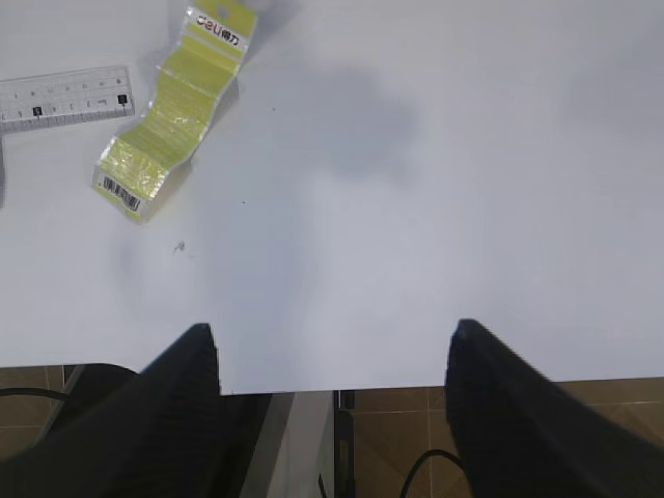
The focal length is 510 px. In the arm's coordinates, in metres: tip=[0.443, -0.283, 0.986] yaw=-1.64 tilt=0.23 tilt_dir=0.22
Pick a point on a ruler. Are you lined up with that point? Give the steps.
Ruler: pixel (60, 99)
Going straight down, the gripper lands at: (344, 206)
Offset right in the image ≈ -0.172 m
Offset up in the image ≈ 0.063 m
Image right, in the arm's axes = (cos(yaw), sin(yaw)) = (cos(-1.64), sin(-1.64)) = (-0.069, -0.998)
Image up, in the arm's axes = (-sin(yaw), cos(yaw)) = (0.998, -0.069)
Move = offset right × image right + offset up × image up = -0.172 × (-0.069, -0.998) + 0.063 × (0.998, -0.069) = (0.075, 0.167) m
Target = tip + move = (0.443, -0.283) + (0.075, 0.167) = (0.518, -0.116) m
Length of the move = √(0.075² + 0.167²) = 0.183 m
Lined up (within 0.02 m)? 0.183 ≥ 0.02, so no
